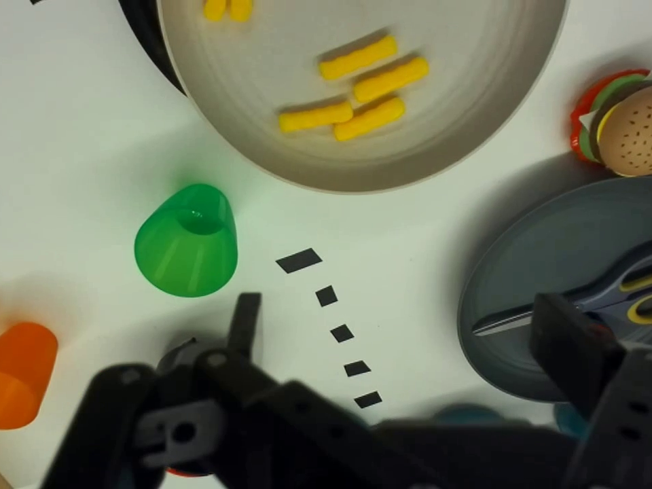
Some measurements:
the beige plate at (267, 81) depth from viewpoint: 0.36 m
the green cup at (187, 251) depth from viewpoint: 0.38 m
pixel (604, 432) depth from viewpoint: 0.09 m
the orange cup at (3, 377) depth from viewpoint: 0.42 m
pixel (199, 339) depth from viewpoint: 0.51 m
